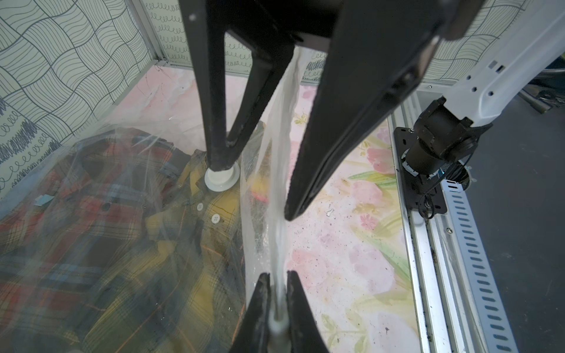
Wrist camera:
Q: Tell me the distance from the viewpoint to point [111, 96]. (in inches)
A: 21.1 in
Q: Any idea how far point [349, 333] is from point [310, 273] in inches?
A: 3.5 in
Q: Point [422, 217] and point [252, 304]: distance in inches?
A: 16.1 in
